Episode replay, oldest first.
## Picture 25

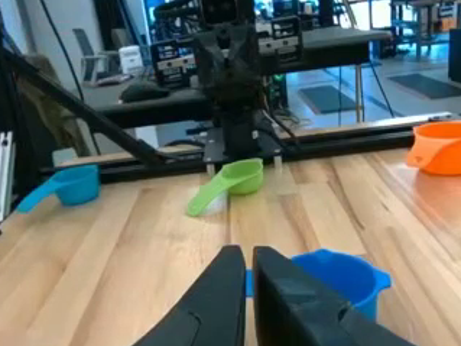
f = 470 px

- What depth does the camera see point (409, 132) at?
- 30.6 in
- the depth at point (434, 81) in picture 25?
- 210.7 in
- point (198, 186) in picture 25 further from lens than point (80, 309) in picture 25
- Yes
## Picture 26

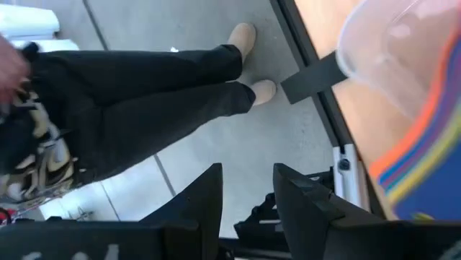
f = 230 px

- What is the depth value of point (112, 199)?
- 119.4 in
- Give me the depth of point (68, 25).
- 90.2 in
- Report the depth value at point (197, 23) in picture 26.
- 51.7 in
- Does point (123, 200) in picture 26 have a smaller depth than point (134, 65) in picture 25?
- Yes
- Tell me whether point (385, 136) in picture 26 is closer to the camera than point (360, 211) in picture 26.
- No
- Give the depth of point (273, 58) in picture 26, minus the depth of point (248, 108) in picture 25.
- 13.8 in
